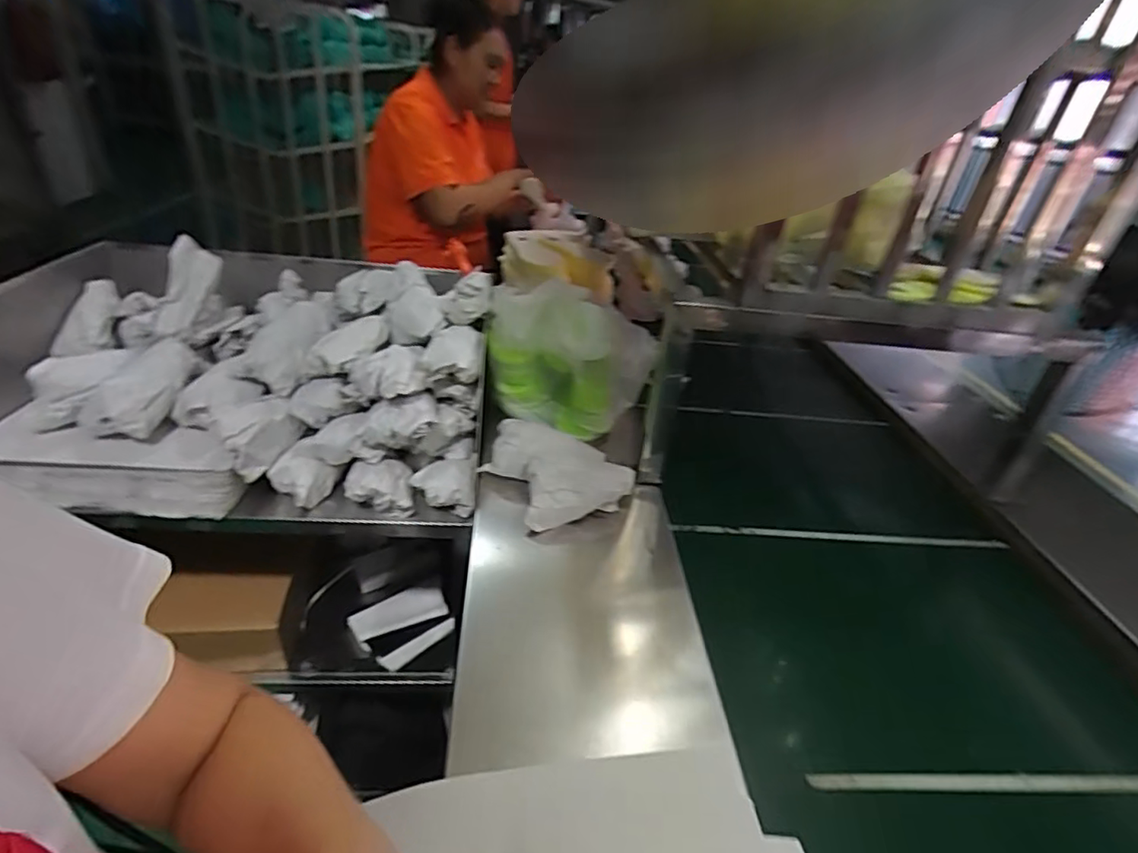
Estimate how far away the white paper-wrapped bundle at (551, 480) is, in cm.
74.9
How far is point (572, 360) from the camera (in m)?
0.81
